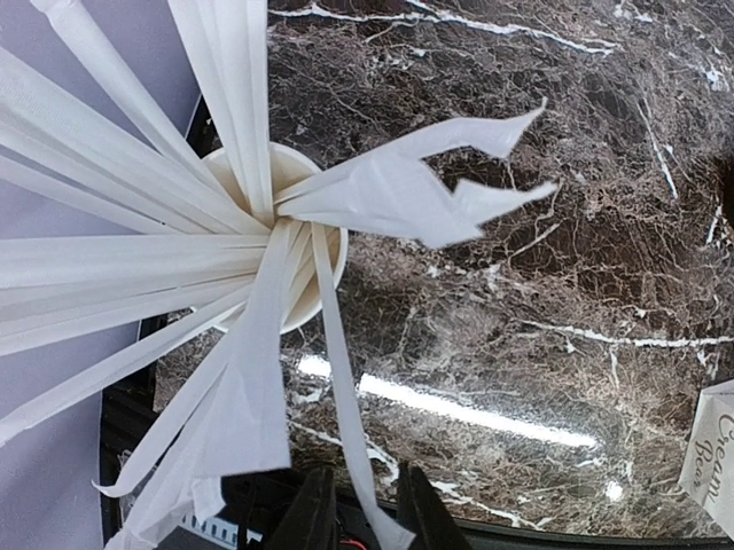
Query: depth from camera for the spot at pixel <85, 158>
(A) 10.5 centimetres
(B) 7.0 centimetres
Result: A
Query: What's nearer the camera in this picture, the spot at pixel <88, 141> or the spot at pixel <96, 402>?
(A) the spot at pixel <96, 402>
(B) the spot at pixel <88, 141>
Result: B
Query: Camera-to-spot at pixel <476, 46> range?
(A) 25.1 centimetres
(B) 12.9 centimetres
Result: A
